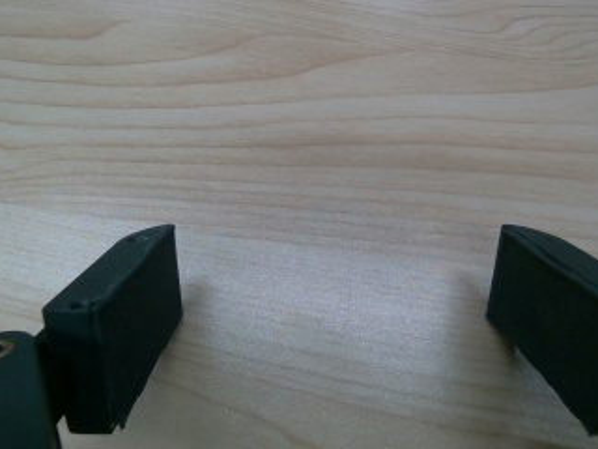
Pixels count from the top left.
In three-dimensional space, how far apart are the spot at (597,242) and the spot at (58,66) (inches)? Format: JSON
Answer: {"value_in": 7.3}
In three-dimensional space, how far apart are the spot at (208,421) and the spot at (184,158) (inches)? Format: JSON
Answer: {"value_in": 3.0}
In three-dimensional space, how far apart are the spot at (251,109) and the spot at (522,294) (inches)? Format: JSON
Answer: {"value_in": 3.8}
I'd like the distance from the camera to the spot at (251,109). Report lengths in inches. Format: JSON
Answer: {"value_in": 5.3}
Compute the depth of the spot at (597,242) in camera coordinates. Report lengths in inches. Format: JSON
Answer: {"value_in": 4.4}
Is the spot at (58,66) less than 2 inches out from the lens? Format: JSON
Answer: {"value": false}
